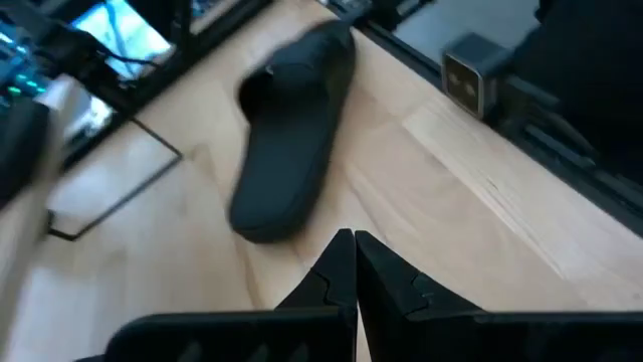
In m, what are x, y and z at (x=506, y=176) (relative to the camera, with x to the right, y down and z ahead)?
(0.125, -0.006, 0.222)

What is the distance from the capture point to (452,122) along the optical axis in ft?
0.865

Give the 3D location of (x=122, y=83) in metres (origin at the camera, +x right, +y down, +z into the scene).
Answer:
(-0.341, -0.170, 0.544)

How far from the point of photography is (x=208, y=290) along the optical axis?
288 millimetres

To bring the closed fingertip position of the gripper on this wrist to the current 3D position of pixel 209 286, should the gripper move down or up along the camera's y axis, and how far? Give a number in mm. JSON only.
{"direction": "down", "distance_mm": 71}

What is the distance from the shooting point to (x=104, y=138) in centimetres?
56.9

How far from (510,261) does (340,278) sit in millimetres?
167

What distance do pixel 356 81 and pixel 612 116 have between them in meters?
0.214

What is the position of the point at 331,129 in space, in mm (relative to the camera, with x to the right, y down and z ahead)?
(6, -51, 298)

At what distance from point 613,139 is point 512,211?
7.5 centimetres

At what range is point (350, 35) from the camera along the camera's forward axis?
1.198 feet

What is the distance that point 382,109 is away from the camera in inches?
12.08

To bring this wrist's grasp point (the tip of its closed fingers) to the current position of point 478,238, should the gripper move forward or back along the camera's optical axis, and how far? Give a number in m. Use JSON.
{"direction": "forward", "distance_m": 0.100}

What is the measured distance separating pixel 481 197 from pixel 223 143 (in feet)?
0.970

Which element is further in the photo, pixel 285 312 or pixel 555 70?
pixel 555 70

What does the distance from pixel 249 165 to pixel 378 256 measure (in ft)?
0.816

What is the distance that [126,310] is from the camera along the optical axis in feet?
1.058

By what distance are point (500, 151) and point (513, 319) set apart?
228 mm

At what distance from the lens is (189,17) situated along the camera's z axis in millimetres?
512

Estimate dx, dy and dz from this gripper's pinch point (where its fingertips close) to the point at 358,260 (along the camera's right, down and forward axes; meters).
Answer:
(-0.001, 0.000, -0.026)

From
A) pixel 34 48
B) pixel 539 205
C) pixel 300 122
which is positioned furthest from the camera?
pixel 34 48

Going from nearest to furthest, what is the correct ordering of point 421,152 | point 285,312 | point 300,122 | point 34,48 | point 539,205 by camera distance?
1. point 285,312
2. point 539,205
3. point 421,152
4. point 300,122
5. point 34,48

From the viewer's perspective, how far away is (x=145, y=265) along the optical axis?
1.132ft

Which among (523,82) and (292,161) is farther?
(292,161)

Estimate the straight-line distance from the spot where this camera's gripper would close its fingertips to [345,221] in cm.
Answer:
15.2

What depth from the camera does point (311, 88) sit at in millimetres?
331

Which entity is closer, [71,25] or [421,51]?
[421,51]
